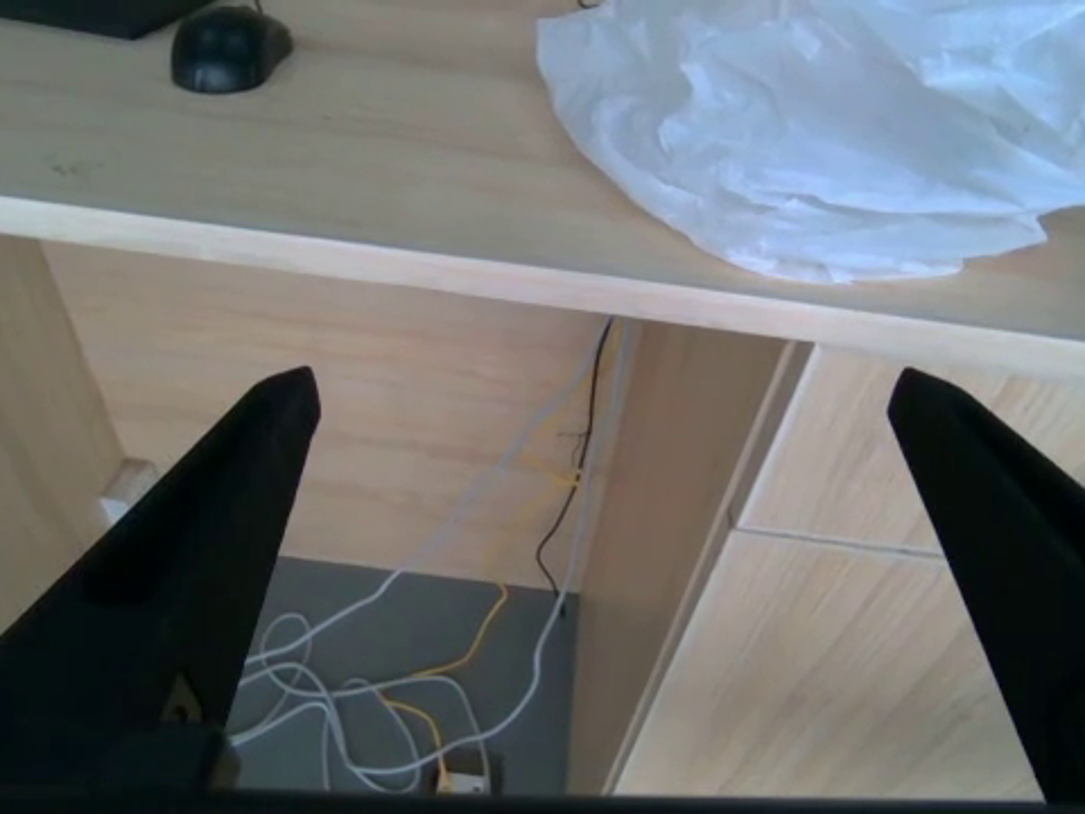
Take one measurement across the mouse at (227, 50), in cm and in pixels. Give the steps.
Real span: about 6.5 cm
Edge pixels: (172, 50), (290, 50)
Span in the image = 290 - 172 = 118 px
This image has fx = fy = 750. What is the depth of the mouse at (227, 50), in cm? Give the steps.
Depth = focal length * real span / span in the image = 750 * 6.5 / 118 = 41.3 cm
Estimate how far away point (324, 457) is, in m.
1.086
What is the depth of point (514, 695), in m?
1.113
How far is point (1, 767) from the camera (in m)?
0.060
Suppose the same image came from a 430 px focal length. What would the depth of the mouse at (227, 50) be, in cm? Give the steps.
Depth = focal length * real span / span in the image = 430 * 6.5 / 118 = 23.7 cm
